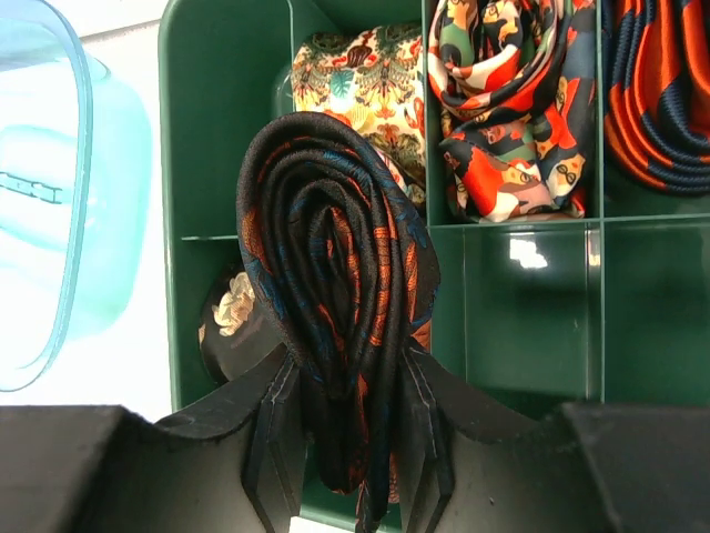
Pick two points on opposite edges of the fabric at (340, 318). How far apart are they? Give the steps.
Actual size ≈ 4.2 cm
Opposite edges: (284, 339), (437, 284)
Size in pixels = √((437 − 284)² + (339 − 284)²) = 163 px
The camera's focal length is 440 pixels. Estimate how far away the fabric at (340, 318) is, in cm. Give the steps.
Depth = focal length × actual size / size in pixels = 440 × 4.2 / 163 = 11.3 cm
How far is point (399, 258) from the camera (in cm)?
10.7
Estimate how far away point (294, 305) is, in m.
0.106
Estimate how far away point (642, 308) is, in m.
0.192
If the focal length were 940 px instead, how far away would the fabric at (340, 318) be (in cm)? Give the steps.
Depth = focal length × actual size / size in pixels = 940 × 4.2 / 163 = 24.2 cm
